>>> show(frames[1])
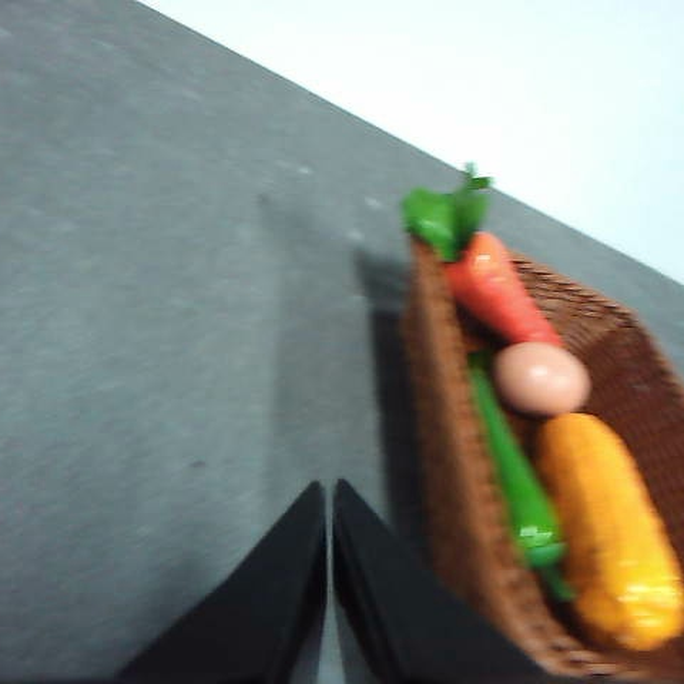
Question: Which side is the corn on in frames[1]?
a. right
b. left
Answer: a

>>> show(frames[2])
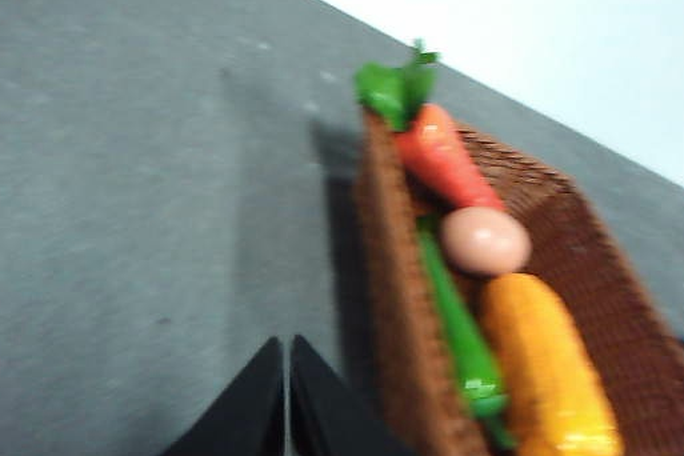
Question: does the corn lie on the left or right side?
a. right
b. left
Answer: a

